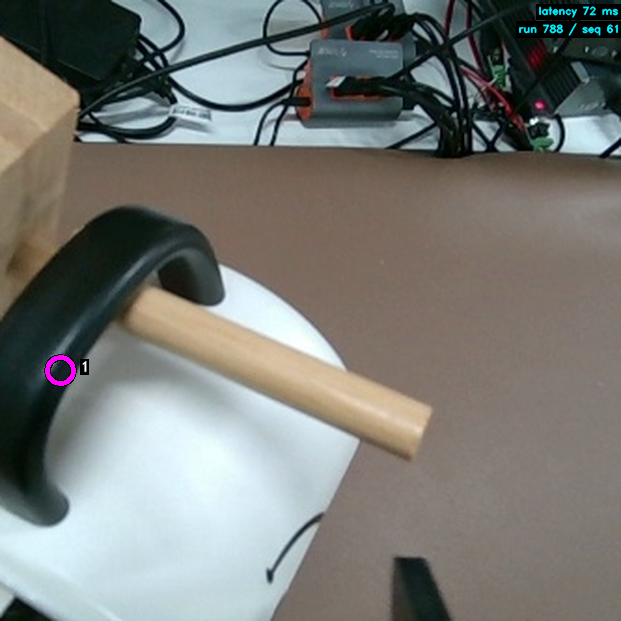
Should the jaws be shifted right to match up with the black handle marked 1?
No.
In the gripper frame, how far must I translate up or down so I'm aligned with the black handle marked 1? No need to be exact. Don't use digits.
Up six centimetres.
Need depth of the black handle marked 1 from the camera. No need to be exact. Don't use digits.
Twelve centimetres.
